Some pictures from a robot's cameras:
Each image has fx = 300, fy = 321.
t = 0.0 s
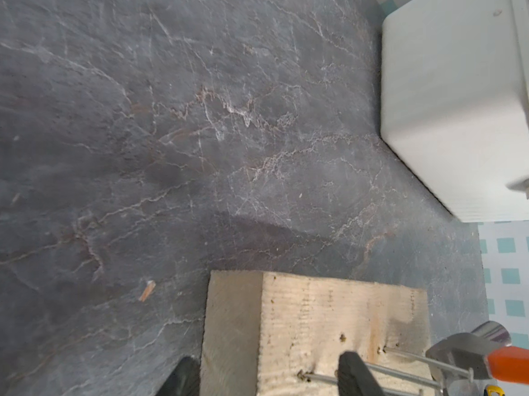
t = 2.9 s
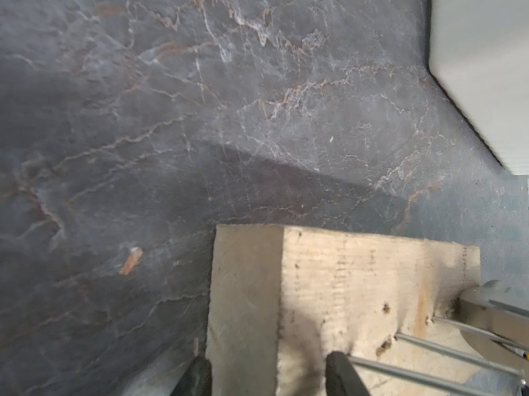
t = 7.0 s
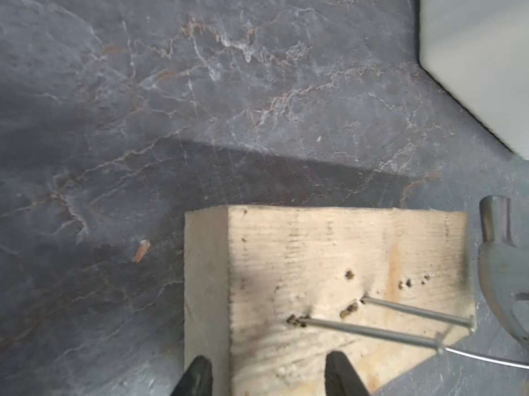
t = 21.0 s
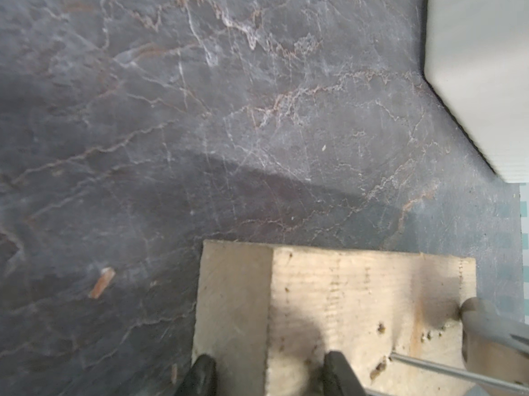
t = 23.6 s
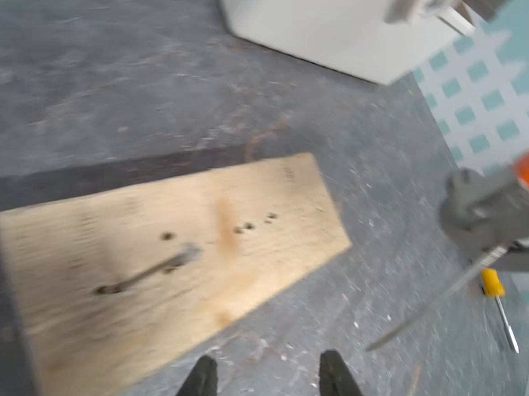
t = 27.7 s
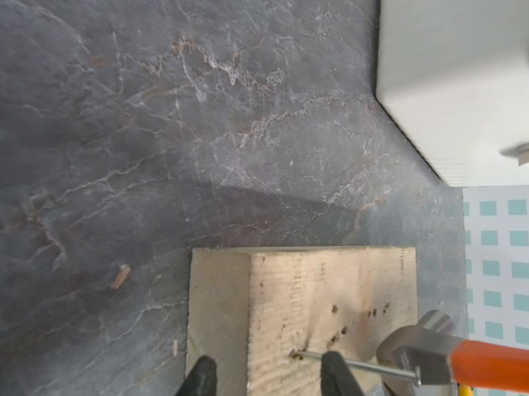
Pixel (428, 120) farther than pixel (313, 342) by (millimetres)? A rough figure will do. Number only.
164

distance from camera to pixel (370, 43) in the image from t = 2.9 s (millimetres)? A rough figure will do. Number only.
209

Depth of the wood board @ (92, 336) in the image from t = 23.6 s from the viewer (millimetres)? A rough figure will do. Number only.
121

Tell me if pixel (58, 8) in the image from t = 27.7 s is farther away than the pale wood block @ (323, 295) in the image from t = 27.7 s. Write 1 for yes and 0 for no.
0

